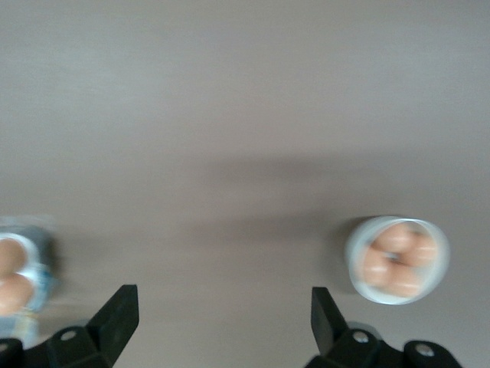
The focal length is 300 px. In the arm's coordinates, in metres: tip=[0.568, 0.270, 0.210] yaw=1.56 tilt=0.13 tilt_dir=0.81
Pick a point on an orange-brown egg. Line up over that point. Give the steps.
Orange-brown egg: at (16, 287)
Where the gripper would land: (220, 198)
Offset right in the image ≈ -0.227 m
Offset up in the image ≈ -0.082 m
Image right, in the arm's axes = (cos(yaw), sin(yaw)) = (cos(1.56), sin(1.56)) = (0.011, 1.000)
Image up, in the arm's axes = (-sin(yaw), cos(yaw)) = (-1.000, 0.011)
Move = offset right · image right + offset up · image up = -0.227 · (0.011, 1.000) + (-0.082) · (-1.000, 0.011) = (0.080, -0.228) m
Target = tip + move = (0.568, 0.270) + (0.080, -0.228) = (0.648, 0.042) m
Length of the move = √(0.080² + (-0.228)²) = 0.242 m
Lined up already (within 0.02 m)? 0.242 ≥ 0.02, so no
